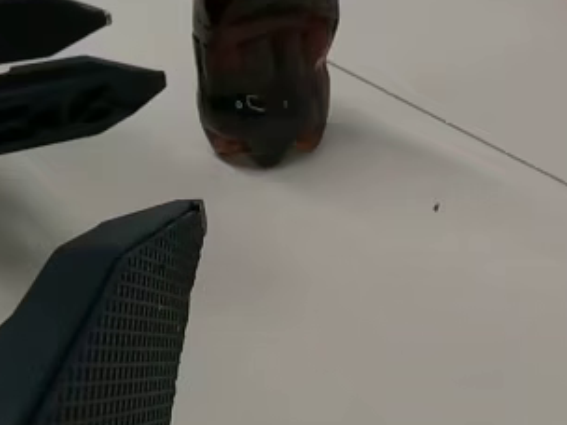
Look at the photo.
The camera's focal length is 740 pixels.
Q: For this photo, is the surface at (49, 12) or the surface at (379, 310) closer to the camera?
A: surface at (379, 310)
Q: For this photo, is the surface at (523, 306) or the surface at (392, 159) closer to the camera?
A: surface at (523, 306)
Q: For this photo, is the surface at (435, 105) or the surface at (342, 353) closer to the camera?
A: surface at (342, 353)
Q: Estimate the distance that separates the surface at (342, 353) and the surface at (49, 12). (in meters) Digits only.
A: 0.201
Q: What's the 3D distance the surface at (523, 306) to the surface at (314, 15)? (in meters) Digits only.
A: 0.159
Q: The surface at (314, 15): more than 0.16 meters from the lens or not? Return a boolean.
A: true
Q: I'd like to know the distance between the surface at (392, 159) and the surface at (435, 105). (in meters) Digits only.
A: 0.066
